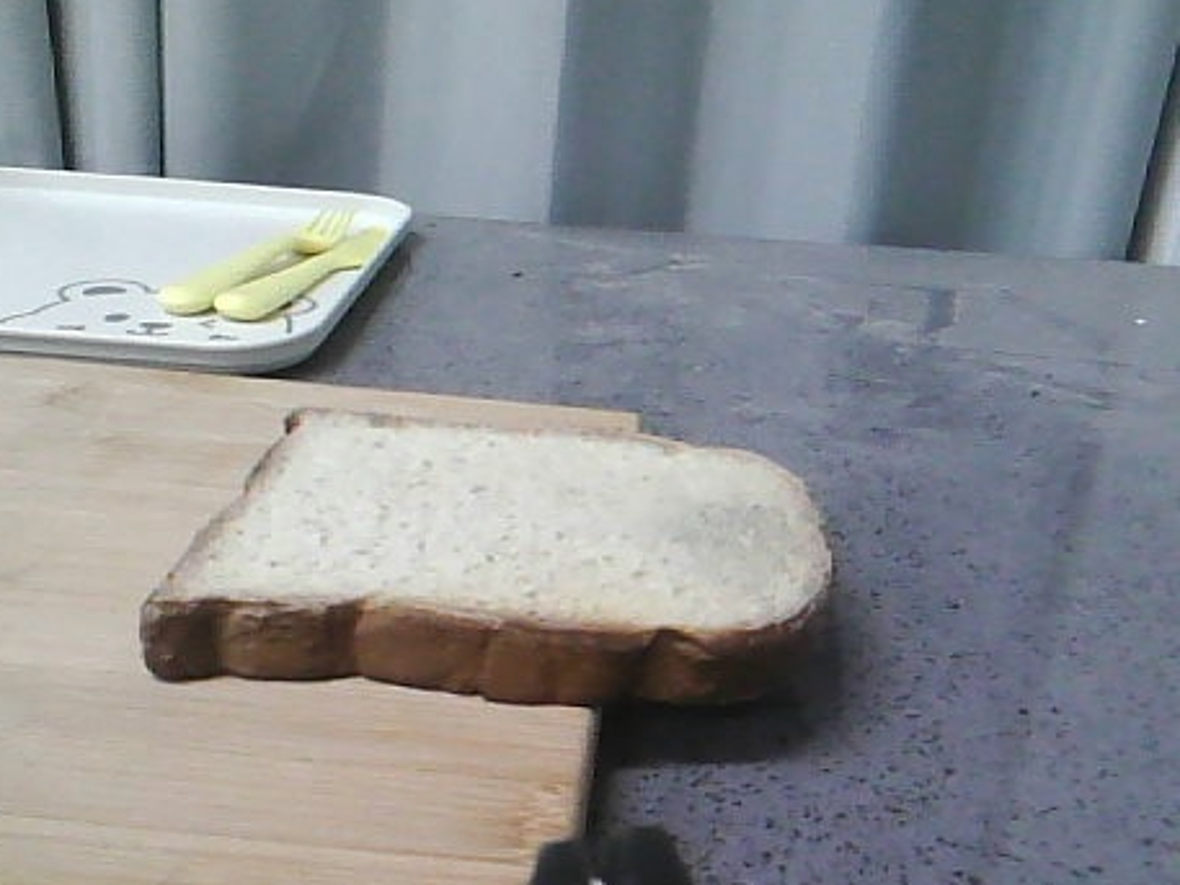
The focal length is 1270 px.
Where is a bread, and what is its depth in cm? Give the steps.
Position in the image: (512, 553)
Edges: (191, 542), (830, 584)
Apparent span = sqrt((830 - 191)^2 + (584 - 542)^2) = 640 px
True span ≈ 13.6 cm
Distance from the camera = focal length * true span / apparent span = 1270 * 13.6 / 640 = 27.0 cm
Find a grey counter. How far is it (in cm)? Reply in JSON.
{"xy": [1067, 643], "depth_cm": 31.8}
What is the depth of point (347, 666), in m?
0.256
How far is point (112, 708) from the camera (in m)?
0.243
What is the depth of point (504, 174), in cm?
72.8
